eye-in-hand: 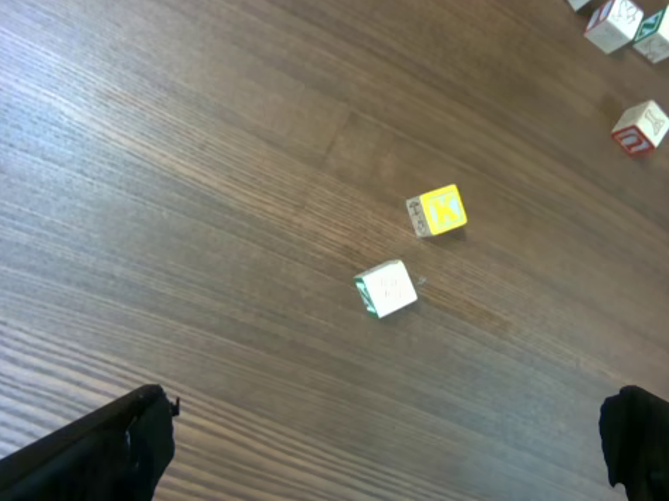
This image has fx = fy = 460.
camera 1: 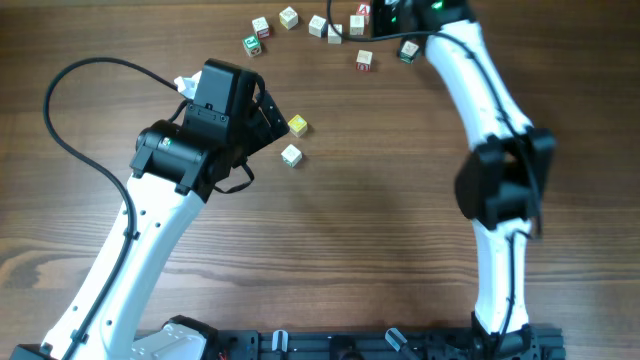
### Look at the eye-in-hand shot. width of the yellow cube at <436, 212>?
1.5 inches.

